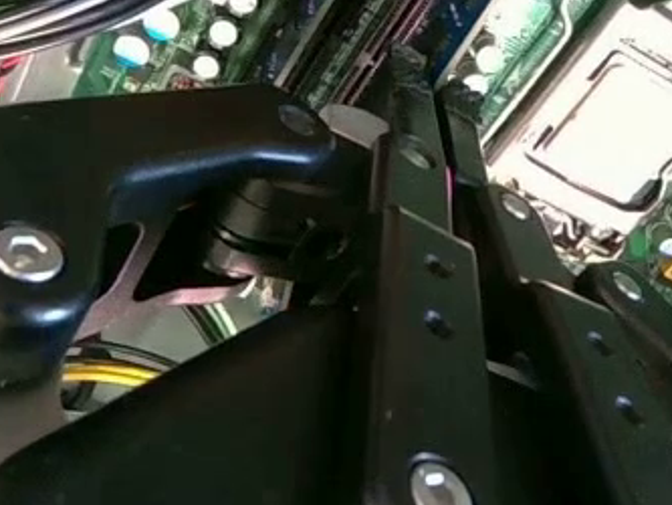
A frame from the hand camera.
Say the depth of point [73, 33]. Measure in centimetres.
11.8 cm
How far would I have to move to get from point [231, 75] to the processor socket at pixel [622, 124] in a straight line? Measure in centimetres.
9.2 cm
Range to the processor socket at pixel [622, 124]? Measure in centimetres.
18.6 cm
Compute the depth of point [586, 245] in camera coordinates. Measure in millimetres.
212 mm
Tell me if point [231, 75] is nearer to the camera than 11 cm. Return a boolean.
false
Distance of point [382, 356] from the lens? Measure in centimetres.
7.8 cm
